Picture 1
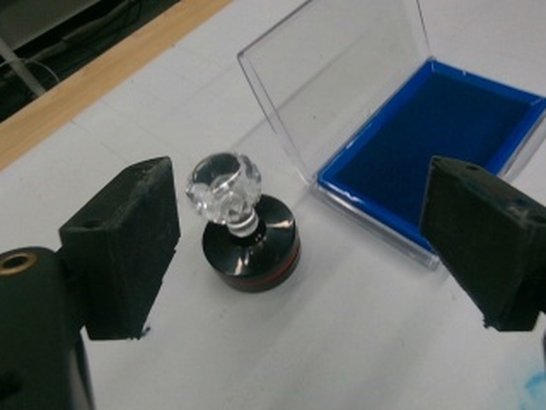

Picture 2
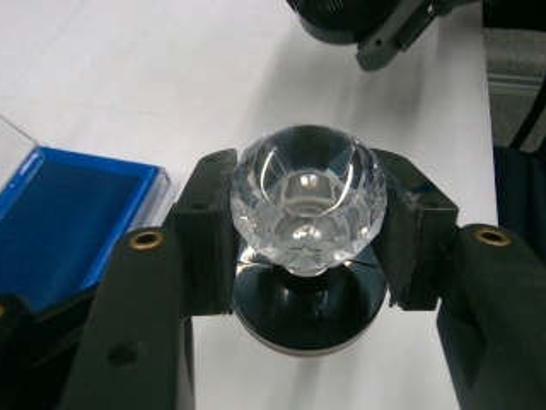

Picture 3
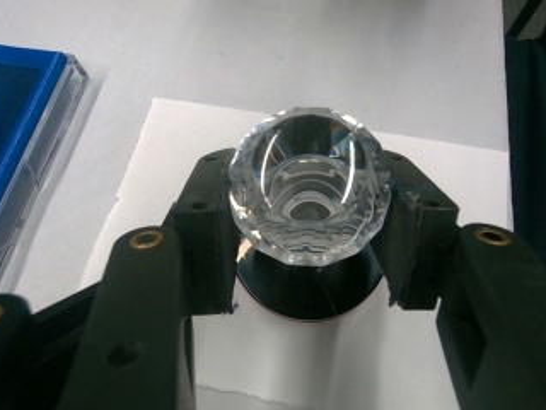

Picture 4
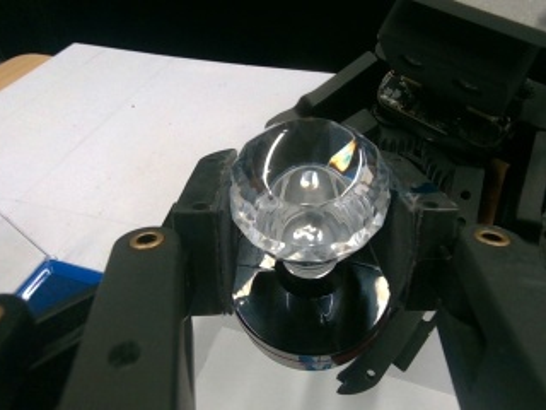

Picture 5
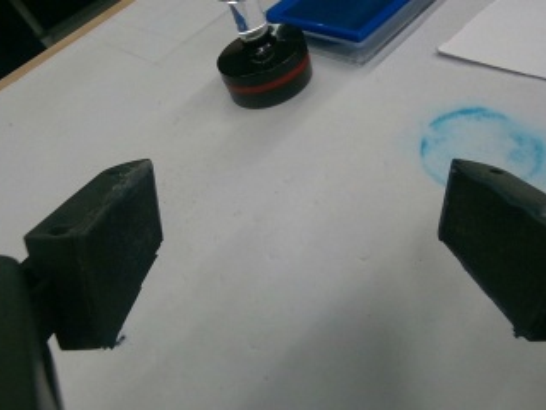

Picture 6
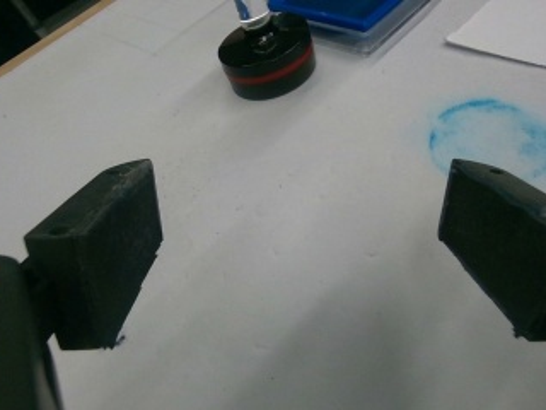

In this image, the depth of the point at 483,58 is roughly 176 millimeters.
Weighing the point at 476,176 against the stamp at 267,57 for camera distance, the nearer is the point at 476,176.
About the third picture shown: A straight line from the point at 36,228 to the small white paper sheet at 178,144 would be 64 millimeters long.
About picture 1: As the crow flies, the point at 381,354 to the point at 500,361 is 54 millimeters.
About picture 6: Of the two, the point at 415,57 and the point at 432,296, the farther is the point at 415,57.
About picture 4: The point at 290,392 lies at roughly 192 millimeters from the camera.
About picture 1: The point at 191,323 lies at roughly 203 millimeters from the camera.
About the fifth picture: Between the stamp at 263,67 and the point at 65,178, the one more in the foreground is the stamp at 263,67.
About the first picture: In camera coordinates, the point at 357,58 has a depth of 295 millimeters.
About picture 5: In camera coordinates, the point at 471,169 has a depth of 92 millimeters.
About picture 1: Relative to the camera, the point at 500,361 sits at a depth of 167 millimeters.
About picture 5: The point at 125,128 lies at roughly 245 millimeters from the camera.
